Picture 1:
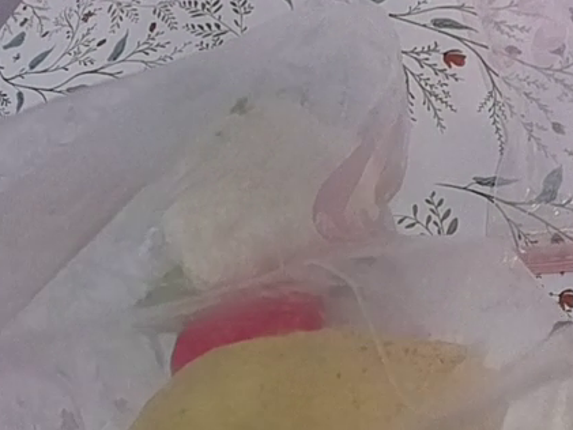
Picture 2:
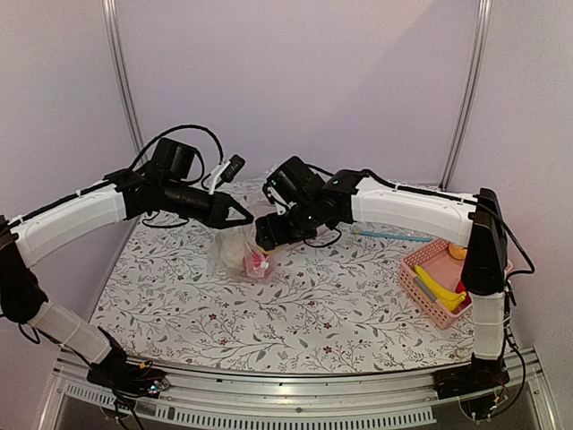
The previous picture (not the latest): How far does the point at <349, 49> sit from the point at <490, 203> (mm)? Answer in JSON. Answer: {"result_mm": 135}
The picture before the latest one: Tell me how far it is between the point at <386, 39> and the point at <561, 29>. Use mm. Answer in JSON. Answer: {"result_mm": 127}
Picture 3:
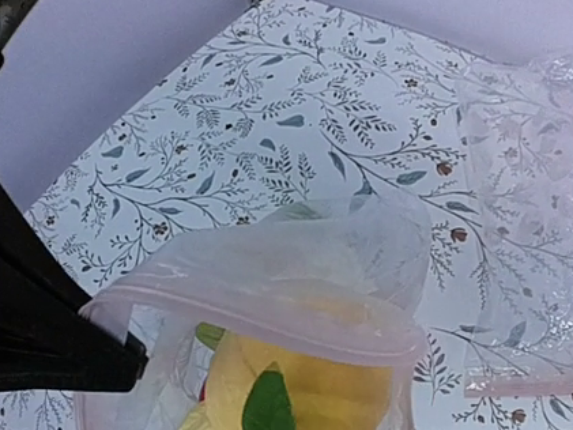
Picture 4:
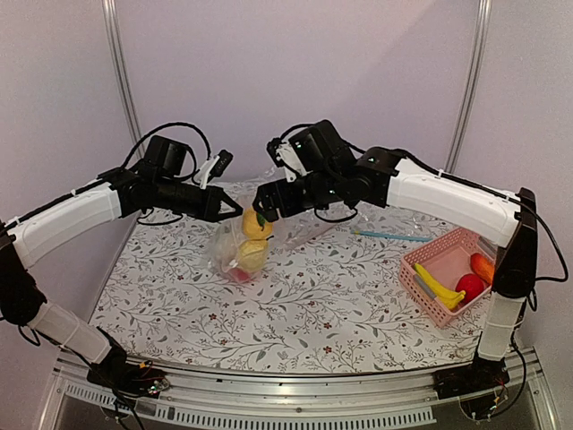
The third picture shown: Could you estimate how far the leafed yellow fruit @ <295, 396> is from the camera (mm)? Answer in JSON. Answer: {"result_mm": 145}
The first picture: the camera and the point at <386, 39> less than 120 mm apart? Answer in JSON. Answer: {"result": false}
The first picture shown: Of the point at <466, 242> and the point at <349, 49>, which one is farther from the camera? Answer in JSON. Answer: {"result": "point at <349, 49>"}
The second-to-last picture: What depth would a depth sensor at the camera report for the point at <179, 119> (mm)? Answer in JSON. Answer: {"result_mm": 555}
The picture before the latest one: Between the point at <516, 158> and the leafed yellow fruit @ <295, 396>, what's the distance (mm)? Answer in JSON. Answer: {"result_mm": 377}
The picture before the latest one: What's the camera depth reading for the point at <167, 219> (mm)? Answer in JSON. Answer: {"result_mm": 472}
